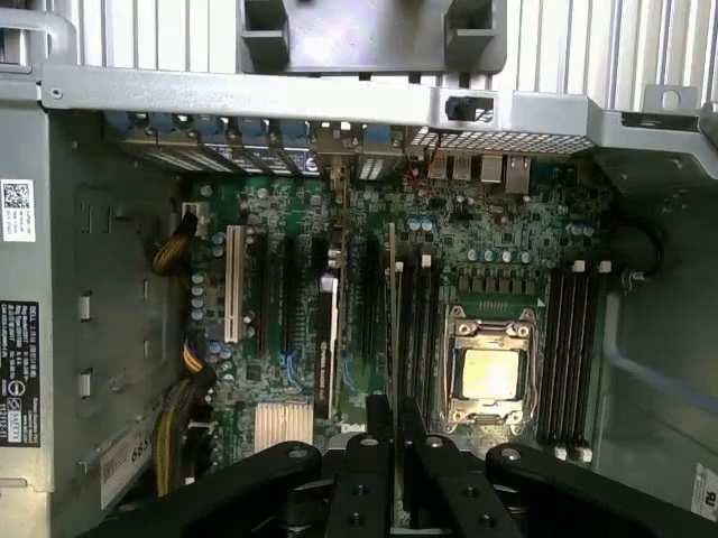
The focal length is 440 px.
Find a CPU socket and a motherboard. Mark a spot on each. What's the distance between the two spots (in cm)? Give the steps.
CPU socket: pixel (487, 374), depth ~ 34.1 cm
Motherboard: pixel (447, 288), depth ~ 34.0 cm
Gap across the image ~ 7.4 cm
Depth gap = 34.1 - 34.0 = 0.1 cm
Distance = sqrt(gap across the image**2 + depth gap**2) = sqrt(7.4**2 + 0.1**2) = 7.4 cm
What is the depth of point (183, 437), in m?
0.264
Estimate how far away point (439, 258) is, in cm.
32.8
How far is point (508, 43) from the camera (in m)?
0.345
